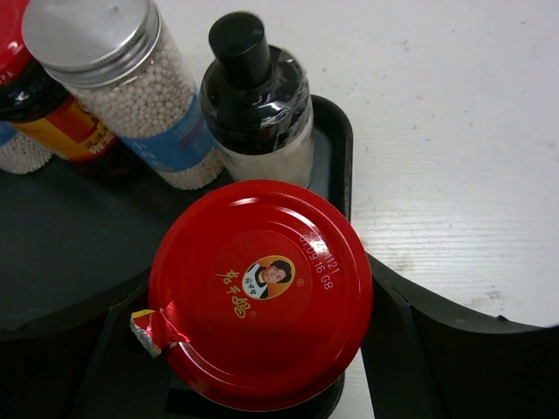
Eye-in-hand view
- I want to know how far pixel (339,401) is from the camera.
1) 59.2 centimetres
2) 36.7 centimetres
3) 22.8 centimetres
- 3
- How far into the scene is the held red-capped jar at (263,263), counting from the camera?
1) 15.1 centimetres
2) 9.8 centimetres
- 2
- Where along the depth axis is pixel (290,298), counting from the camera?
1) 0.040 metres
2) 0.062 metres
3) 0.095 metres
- 3
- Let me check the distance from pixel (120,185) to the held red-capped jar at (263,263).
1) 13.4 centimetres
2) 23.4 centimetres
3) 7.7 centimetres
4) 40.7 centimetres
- 2
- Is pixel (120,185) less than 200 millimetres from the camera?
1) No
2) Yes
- 1
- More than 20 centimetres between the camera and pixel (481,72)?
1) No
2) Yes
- 2
